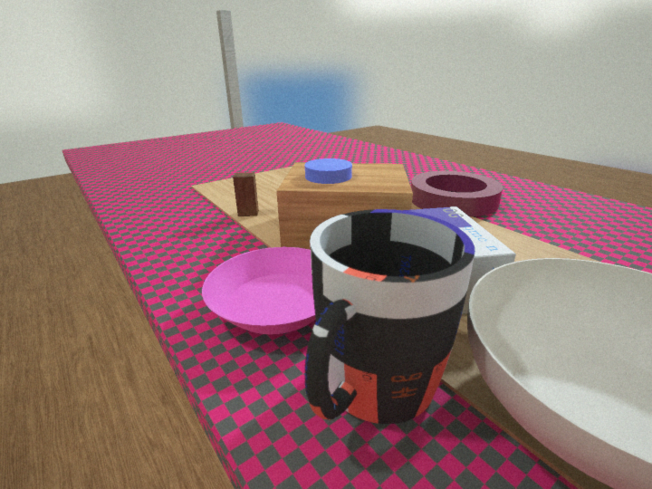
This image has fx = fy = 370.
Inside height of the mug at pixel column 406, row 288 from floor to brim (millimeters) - 88 millimetres
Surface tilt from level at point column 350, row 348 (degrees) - 87 degrees
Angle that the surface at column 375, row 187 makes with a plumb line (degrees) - 89 degrees
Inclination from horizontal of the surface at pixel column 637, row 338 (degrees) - 40 degrees
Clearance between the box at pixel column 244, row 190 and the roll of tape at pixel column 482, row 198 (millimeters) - 199 millimetres
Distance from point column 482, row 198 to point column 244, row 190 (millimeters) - 278 millimetres
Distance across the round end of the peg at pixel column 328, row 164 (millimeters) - 48 millimetres
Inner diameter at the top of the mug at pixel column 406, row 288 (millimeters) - 69 millimetres
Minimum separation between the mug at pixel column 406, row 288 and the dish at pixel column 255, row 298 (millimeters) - 14 millimetres
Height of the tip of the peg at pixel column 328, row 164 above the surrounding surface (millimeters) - 13 millimetres
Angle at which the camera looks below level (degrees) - 27 degrees
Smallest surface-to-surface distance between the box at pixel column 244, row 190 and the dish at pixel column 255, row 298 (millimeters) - 131 millimetres
